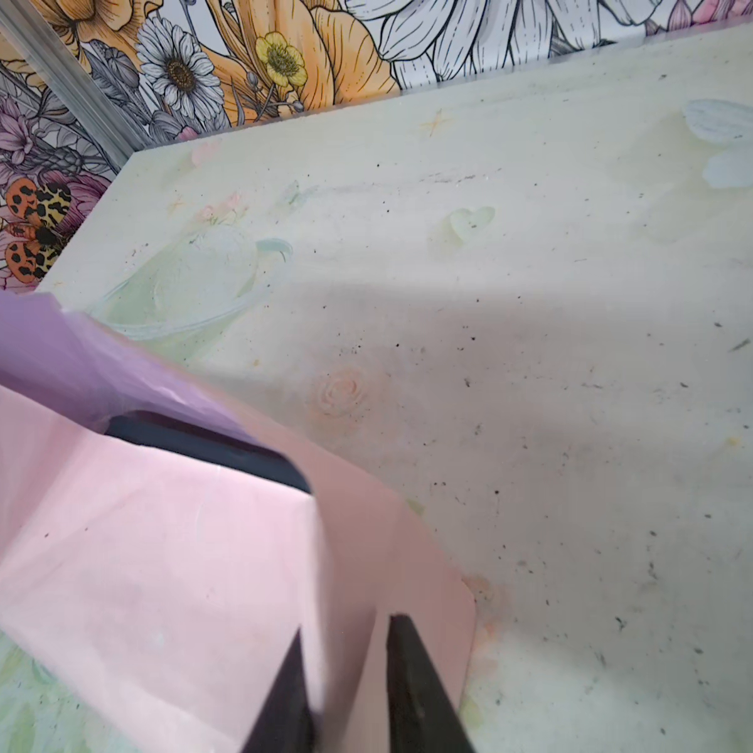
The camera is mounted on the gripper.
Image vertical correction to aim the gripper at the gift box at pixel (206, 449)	up
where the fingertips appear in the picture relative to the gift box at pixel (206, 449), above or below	below
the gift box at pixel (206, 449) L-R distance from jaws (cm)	left 4.7
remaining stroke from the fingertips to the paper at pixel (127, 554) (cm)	3.7
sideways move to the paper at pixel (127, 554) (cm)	left 6.9
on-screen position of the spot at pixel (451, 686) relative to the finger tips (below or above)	below
